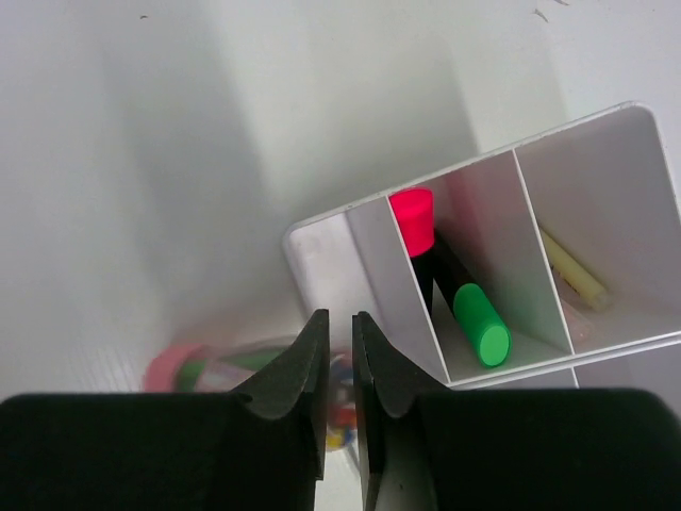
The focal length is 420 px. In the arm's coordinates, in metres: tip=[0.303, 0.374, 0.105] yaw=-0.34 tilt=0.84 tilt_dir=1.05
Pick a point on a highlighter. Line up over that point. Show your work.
Highlighter: pixel (483, 327)
Where the gripper would land: (305, 289)
Gap right in the picture ~ 0.067 m
Gap up in the picture ~ -0.009 m
Picture right, in the arm's axes = (cos(yaw), sin(yaw)) = (cos(-0.34), sin(-0.34)) = (0.943, -0.333)
Picture up, in the arm's axes = (-sin(yaw), cos(yaw)) = (0.333, 0.943)
Move = gap right * picture right + gap up * picture up = 0.067 * (0.943, -0.333) + (-0.009) * (0.333, 0.943) = (0.060, -0.031) m
Goal = tip + move = (0.303, 0.374) + (0.060, -0.031) = (0.363, 0.343) m
Length of the move = sqrt(0.060**2 + (-0.031)**2) = 0.068 m
Lined up before moving (within 0.02 m)? 0.068 >= 0.02, so no
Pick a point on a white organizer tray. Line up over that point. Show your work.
White organizer tray: pixel (590, 178)
Where the gripper would land: (305, 289)
Gap right in the picture ~ 0.122 m
Gap up in the picture ~ 0.057 m
Picture right, in the arm's axes = (cos(yaw), sin(yaw)) = (cos(-0.34), sin(-0.34)) = (0.943, -0.333)
Picture up, in the arm's axes = (-sin(yaw), cos(yaw)) = (0.333, 0.943)
Move = gap right * picture right + gap up * picture up = 0.122 * (0.943, -0.333) + 0.057 * (0.333, 0.943) = (0.134, 0.013) m
Goal = tip + move = (0.303, 0.374) + (0.134, 0.013) = (0.437, 0.387) m
Length of the move = sqrt(0.134**2 + 0.013**2) = 0.135 m
Lined up before moving (within 0.02 m)? 0.135 >= 0.02, so no
